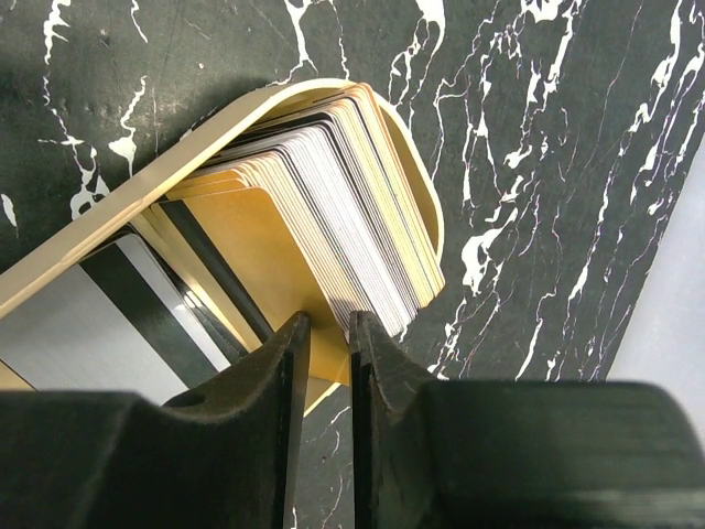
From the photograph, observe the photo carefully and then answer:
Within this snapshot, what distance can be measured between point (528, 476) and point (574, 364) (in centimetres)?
39.0

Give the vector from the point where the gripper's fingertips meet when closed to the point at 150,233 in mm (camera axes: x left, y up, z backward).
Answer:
(63, 29, -2)

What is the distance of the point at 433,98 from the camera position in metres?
0.207

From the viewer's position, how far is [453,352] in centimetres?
27.6

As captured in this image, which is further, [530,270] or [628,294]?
[628,294]

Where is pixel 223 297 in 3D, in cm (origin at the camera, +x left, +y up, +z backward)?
(5.0, -1.1, -16.5)

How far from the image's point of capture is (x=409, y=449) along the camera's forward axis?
49 millimetres

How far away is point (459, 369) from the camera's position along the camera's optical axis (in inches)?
11.24

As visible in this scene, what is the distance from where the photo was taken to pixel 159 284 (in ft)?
0.512

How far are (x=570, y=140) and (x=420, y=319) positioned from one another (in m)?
0.149

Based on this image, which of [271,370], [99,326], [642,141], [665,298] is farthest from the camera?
[665,298]

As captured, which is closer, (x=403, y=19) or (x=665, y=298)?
(x=403, y=19)

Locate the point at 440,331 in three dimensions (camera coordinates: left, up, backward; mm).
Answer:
(-53, -38, -263)

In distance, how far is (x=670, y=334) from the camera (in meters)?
0.409

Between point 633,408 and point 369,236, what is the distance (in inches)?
4.44

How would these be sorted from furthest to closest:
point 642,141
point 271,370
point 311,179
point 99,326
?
point 642,141
point 99,326
point 311,179
point 271,370

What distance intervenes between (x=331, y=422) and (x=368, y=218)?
0.462 feet

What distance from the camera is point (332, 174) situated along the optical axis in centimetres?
13.0

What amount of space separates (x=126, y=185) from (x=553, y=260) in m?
0.272

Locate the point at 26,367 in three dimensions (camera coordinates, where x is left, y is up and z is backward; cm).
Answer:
(10.7, -3.2, -14.1)

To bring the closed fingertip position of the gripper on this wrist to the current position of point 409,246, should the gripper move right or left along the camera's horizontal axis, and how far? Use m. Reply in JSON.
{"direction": "right", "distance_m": 0.028}

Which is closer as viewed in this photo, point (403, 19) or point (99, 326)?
point (99, 326)

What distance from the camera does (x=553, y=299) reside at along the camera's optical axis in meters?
0.319

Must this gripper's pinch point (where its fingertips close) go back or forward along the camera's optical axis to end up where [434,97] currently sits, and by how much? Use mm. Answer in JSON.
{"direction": "forward", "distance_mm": 57}

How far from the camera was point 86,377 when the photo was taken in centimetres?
15.2

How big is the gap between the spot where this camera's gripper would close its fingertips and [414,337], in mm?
115

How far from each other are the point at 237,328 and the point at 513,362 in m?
0.222
